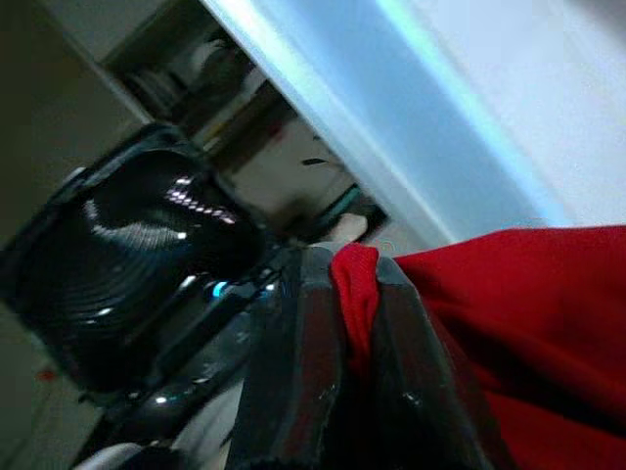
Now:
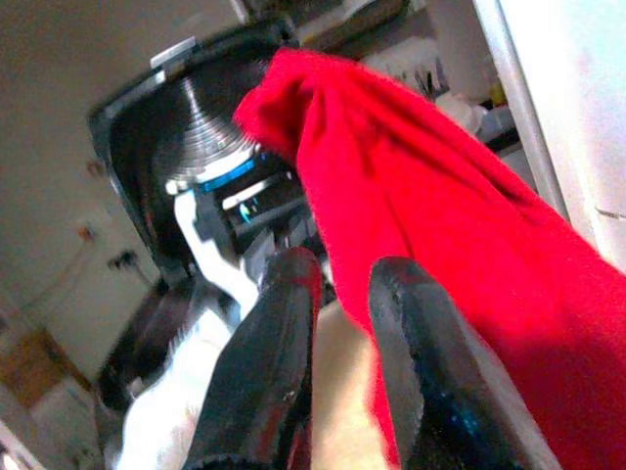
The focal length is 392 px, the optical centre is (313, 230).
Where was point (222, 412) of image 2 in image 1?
on the gripper
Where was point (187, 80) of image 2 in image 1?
[86, 205]
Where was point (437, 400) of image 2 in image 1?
on the gripper
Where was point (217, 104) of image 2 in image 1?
[121, 220]
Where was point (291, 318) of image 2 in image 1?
on the gripper
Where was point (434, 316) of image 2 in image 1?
on the gripper
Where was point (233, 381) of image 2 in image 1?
on the gripper
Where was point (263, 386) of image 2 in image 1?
on the gripper
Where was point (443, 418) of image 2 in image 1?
on the gripper
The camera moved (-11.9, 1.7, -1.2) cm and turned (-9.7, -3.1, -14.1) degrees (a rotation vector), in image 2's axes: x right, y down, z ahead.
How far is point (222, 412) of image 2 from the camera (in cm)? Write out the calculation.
Same point in image 1: it moves with the camera, so can't triangulate
Depth by eye ≈ 5.6 cm
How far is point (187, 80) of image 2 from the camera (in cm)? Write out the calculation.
Same point in image 1: (86, 205)
Lens distortion: small
Corrected for the turn = (86, 205) rotated by (9.7, 3.1, 14.1) degrees = (127, 86)
Shift in x = 127 − 187 = -60 px
Pixels from centre = 127 − 313 = -186 px
Depth = (focal length × move right − pixels from centre × move ahead) / shift = (392 × (-11.9) − (-186) × (-1.2)) / (-60) = (-4664.8 − 223.2) / (-60) = -4888 / (-60) = 81.5 cm
